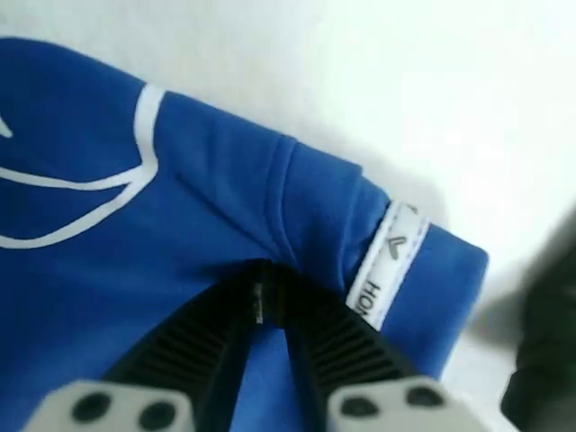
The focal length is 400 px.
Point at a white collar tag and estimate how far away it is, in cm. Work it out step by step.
Location: (382, 260)
Endpoints: (366, 254), (406, 273)
Apparent size = √((406 - 366)² + (273 - 254)²) = 44 px
Real size ≈ 1.3 cm
Depth = focal length · real size / apparent size = 400 · 1.3 / 44 = 11.8 cm
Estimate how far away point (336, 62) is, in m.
0.10
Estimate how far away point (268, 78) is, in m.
0.10
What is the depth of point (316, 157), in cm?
10.4
